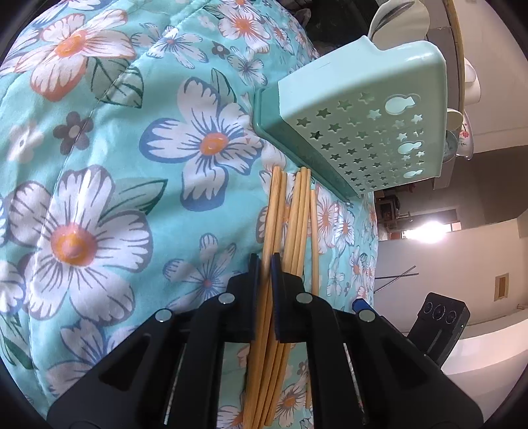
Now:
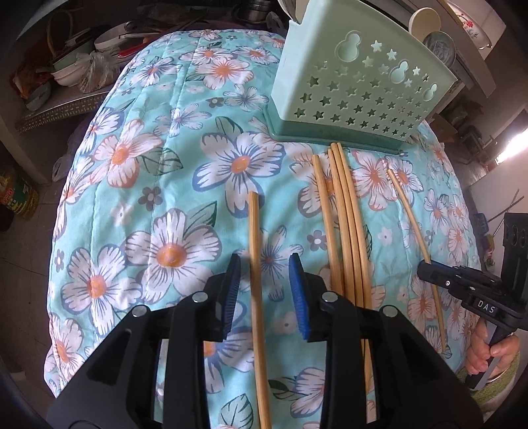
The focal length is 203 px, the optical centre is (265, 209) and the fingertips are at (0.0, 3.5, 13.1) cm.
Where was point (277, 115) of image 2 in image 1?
[276, 108]
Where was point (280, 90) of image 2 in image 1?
[301, 89]
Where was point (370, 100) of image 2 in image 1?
[367, 150]
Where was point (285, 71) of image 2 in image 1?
[319, 75]
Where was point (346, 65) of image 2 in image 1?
[381, 113]
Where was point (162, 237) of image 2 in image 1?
[67, 208]
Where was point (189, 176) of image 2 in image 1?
[142, 125]
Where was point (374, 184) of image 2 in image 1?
[322, 225]
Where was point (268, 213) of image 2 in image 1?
[223, 223]
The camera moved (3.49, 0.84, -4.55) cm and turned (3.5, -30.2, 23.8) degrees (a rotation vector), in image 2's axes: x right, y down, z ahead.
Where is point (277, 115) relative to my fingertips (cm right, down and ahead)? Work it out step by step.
Match in image 1: (276, 108)
Lens distortion: small
Corrected for the turn = (276, 108) rotated by (-3.5, 30.2, -23.8) degrees = (344, 93)
Shift in x = 344 - 277 = 67 px
Pixels from centre = 344 - 265 = 79 px
Depth = (focal length * move right - pixels from centre * move ahead) / shift = (203 * 3.49 - 79 * (-4.55)) / 67 = (708.47 - (-359.45)) / 67 = 1067.92 / 67 = 15.9 cm
Right of the camera: about 1.0 cm
Down from the camera: about -8.0 cm
Offset = (right, down, depth) - fingertips = (1.0, -8.0, 15.9) - (0.0, 3.5, 13.1) = (1.0, -11.5, 2.8) cm
Would the fingertips close on that exact spot? no
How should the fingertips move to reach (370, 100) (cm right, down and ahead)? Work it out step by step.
Match in image 1: (367, 150)
Lens distortion: too large to triangulate
Estimated depth: about 14.8 cm
Right of the camera: about 9.6 cm
Down from the camera: about -10.1 cm
Offset = (right, down, depth) - fingertips = (9.6, -10.1, 14.8) - (0.0, 3.5, 13.1) = (9.6, -13.6, 1.7) cm
Would the fingertips close on that exact spot? no
